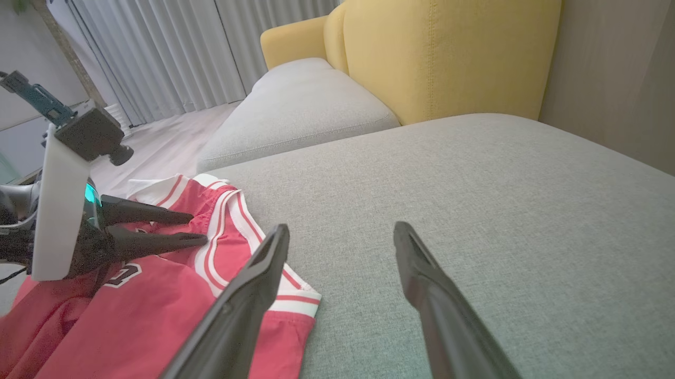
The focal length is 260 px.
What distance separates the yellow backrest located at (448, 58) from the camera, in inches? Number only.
20.8
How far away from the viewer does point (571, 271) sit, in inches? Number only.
7.0
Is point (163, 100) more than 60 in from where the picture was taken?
Yep.
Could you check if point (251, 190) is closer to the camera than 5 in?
Nope.
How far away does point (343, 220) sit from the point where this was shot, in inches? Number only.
10.1
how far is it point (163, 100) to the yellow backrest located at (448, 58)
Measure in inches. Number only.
152.7
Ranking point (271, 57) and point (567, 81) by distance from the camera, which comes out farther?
point (271, 57)
